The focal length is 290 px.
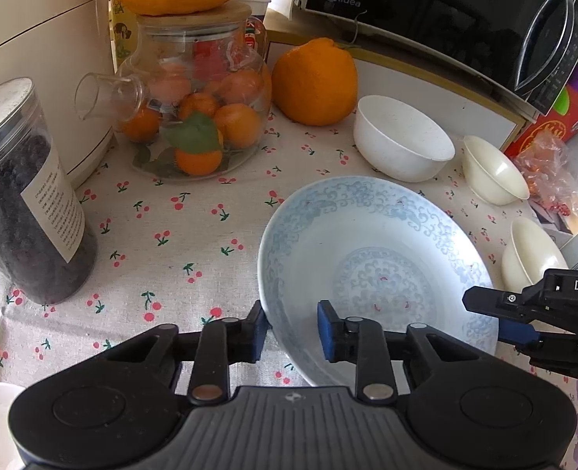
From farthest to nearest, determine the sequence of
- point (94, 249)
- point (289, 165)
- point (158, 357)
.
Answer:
point (289, 165) → point (94, 249) → point (158, 357)

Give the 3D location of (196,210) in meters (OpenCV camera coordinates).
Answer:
(-0.065, -0.017, 0.198)

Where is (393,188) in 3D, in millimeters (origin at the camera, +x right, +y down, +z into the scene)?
(82, -37, 219)

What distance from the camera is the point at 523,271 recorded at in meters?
0.19

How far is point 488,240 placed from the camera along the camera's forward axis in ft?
0.85

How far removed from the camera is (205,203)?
0.20m

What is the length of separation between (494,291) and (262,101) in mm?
224

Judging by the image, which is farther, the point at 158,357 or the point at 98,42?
the point at 98,42

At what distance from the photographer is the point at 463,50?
262mm

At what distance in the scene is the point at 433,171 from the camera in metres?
0.25

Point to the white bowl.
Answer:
(403, 139)

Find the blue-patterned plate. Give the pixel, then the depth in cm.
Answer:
(376,271), 19.6 cm

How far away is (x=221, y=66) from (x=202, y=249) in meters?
0.13

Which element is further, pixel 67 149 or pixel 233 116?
pixel 233 116

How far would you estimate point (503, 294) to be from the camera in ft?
0.47

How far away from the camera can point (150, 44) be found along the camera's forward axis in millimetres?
146

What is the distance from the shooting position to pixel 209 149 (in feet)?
0.65

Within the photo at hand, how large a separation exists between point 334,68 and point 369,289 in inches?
8.12

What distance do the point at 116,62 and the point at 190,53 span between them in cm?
16.0
